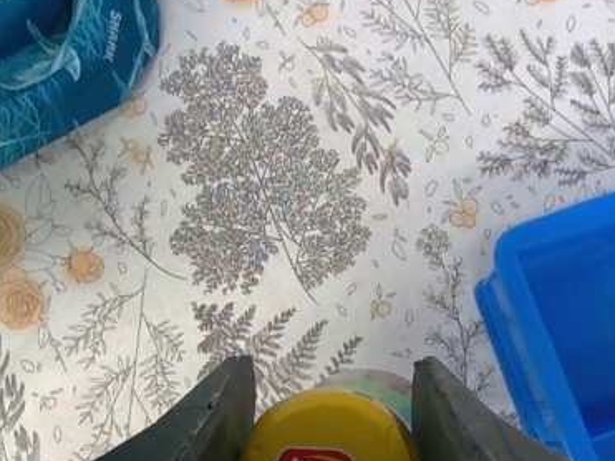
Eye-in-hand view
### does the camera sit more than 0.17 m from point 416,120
Yes

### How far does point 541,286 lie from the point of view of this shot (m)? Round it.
0.36 m

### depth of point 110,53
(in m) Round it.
0.37 m

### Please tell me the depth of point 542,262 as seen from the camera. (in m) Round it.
0.33 m

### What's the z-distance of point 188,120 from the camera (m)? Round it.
0.41 m

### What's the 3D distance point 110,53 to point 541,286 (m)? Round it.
0.25 m

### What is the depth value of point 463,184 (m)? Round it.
0.39 m

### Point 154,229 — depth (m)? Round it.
0.39 m

